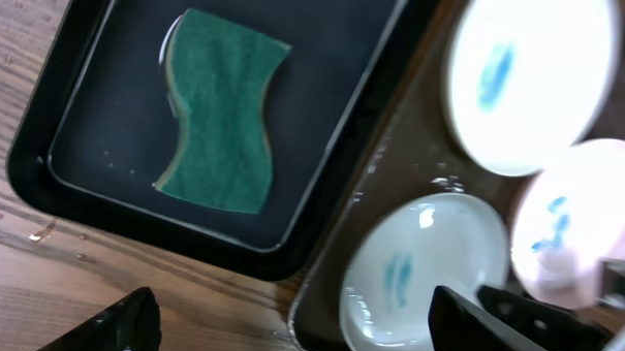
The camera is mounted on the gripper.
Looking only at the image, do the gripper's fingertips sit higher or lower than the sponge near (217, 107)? Lower.
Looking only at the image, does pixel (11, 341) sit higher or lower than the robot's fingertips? Lower.
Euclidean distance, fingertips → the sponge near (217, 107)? About 15.6 cm.
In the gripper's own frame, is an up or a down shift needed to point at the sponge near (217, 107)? Up.
